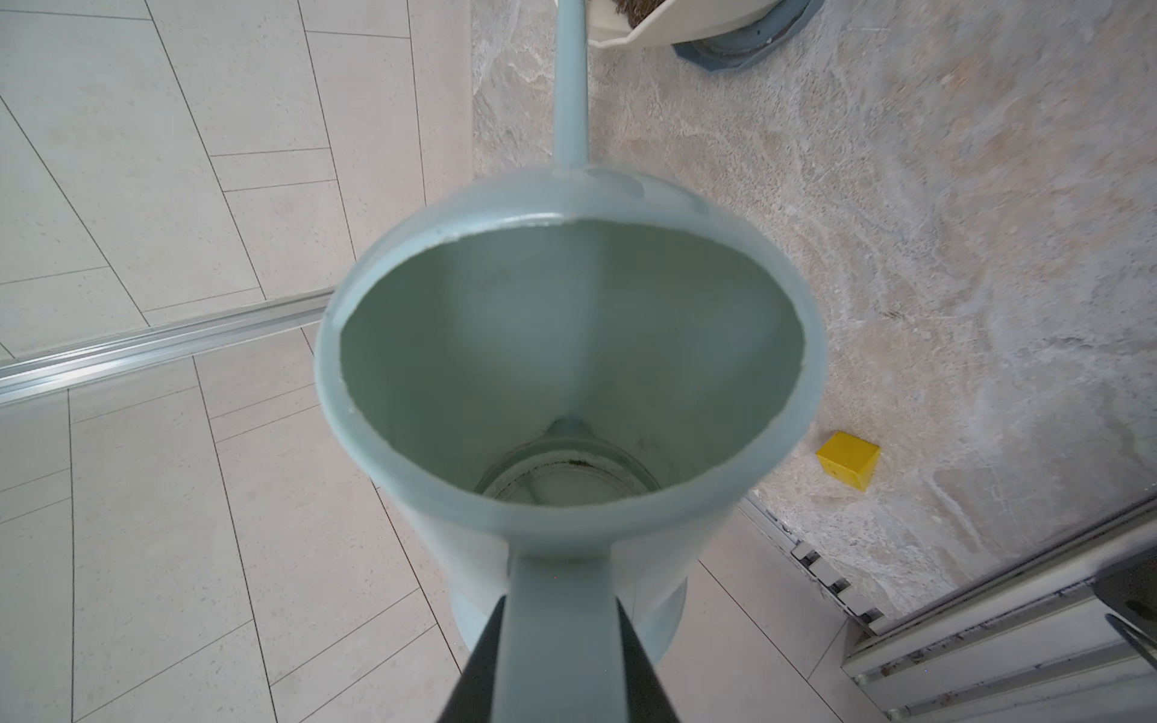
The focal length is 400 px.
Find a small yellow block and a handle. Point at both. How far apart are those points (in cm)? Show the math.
Small yellow block: at (849, 455), depth ≈ 29.6 cm
Handle: at (560, 679), depth ≈ 4.8 cm
Difference across the image ≈ 21.2 cm
Depth difference = 29.6 - 4.8 = 24.8 cm
Distance = √(difference across the image² + depth difference²) = √(21.2² + 24.8²) = 32.6 cm
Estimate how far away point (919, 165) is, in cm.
23.3
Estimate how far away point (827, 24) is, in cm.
24.4
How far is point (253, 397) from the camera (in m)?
0.494
